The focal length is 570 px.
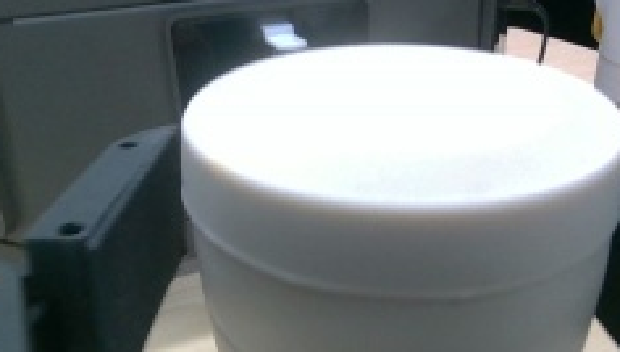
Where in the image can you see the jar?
(405, 245)

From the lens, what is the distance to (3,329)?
0.060 metres

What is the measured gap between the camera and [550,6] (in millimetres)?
1472

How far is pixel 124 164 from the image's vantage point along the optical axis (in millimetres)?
87

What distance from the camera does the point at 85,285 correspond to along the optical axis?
0.230 feet

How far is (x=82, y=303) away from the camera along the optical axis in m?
0.071

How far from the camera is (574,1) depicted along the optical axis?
1455mm

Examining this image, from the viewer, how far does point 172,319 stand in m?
0.256
